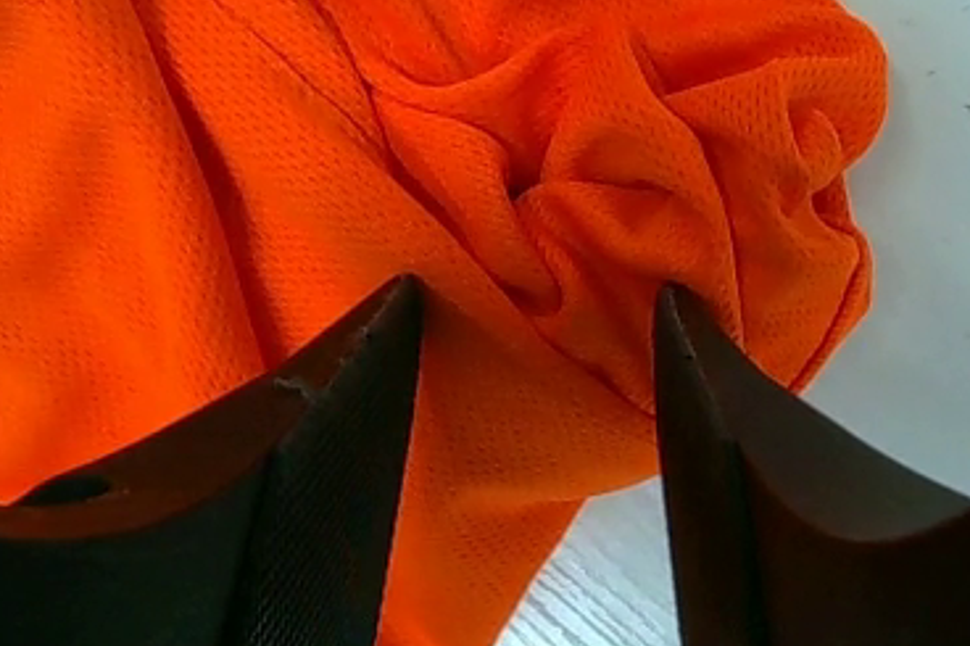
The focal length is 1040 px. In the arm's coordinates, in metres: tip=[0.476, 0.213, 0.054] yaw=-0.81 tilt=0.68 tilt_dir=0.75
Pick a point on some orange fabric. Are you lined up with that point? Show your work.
Orange fabric: at (602, 183)
Where the gripper would land if it went straight down: (536, 278)
Offset right in the image ≈ 0.010 m
Offset up in the image ≈ 0.015 m
Image right, in the arm's axes = (cos(yaw), sin(yaw)) = (cos(-0.81), sin(-0.81)) = (0.689, -0.724)
Image up, in the arm's axes = (-sin(yaw), cos(yaw)) = (0.724, 0.689)
Move = offset right * image right + offset up * image up = 0.010 * (0.689, -0.724) + 0.015 * (0.724, 0.689) = (0.018, 0.003) m
New position = tip + move = (0.476, 0.213) + (0.018, 0.003) = (0.494, 0.216) m
Distance to move = sqrt(0.018^2 + 0.003^2) = 0.018 m
Lined up (within 0.02 m)? 0.018 < 0.02, so yes
